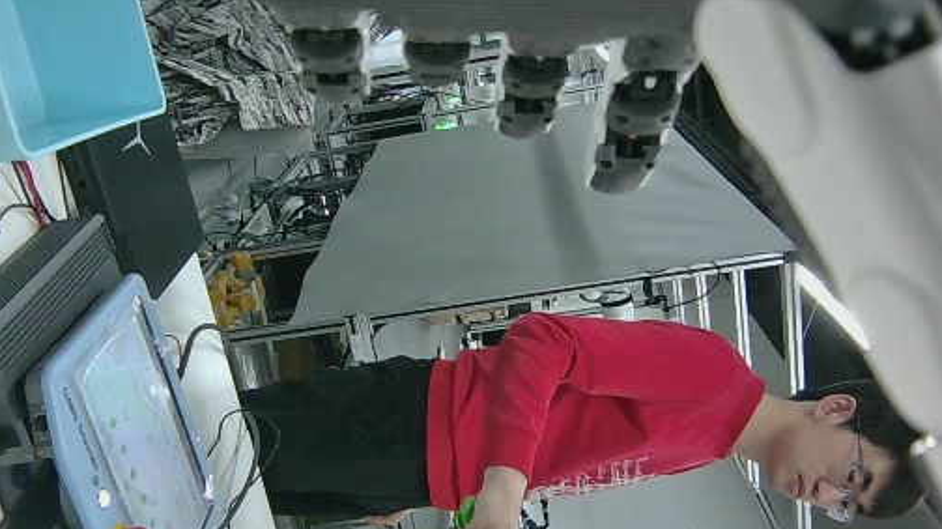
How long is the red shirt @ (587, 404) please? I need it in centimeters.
Somewhere around 61.0 centimeters.
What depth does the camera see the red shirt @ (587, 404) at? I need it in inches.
Approximately 61.3 inches.
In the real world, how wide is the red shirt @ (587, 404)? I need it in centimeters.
Looks like 32.7 centimeters.
